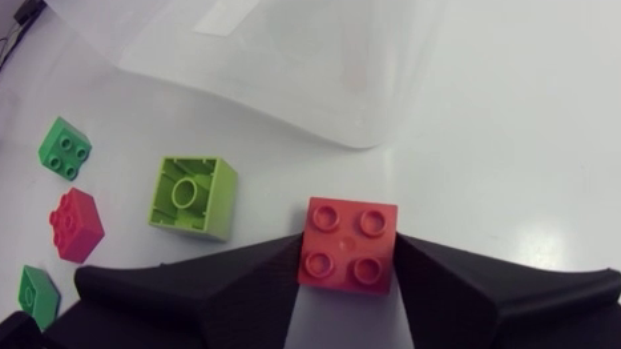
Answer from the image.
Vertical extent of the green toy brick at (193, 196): 2 centimeters
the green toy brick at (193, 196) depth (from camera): 12 centimeters
